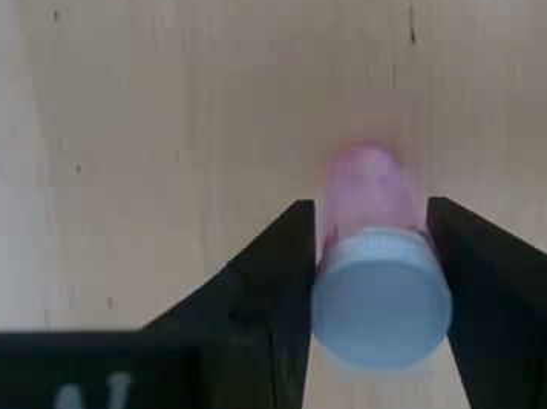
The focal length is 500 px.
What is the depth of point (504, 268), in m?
0.071
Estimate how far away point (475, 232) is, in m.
0.086
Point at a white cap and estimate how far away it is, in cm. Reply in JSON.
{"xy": [382, 297], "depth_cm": 8.5}
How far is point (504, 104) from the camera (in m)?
0.136
